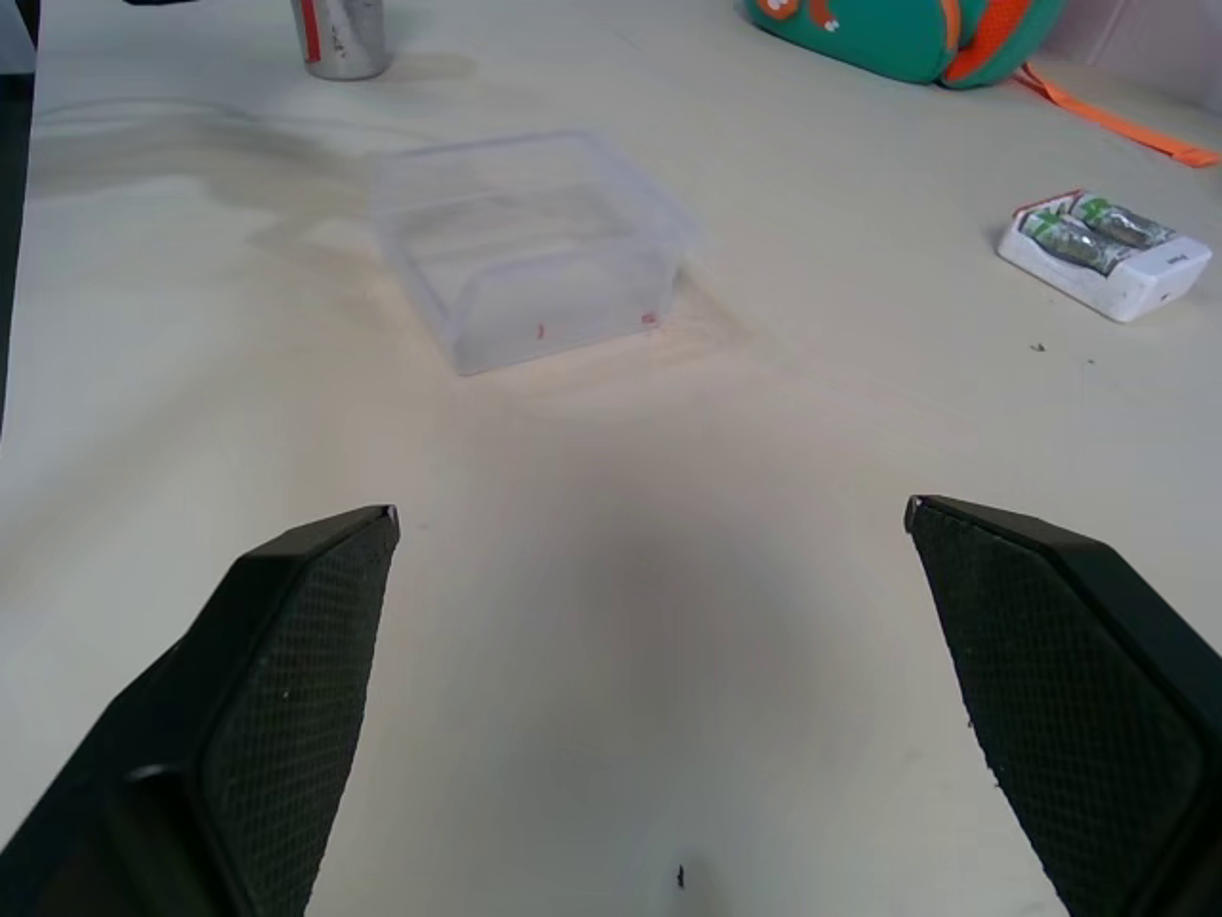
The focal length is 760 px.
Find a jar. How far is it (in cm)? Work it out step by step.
Pixel: (340, 35)
Edges: (300, 41), (386, 41)
Apparent size = 386 - 300 = 86 px
Actual size: about 5.1 cm
Distance from the camera = focal length * actual size / apparent size = 760 * 5.1 / 86 = 45.1 cm
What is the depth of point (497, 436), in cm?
25.5
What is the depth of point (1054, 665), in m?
0.07
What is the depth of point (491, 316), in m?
0.26
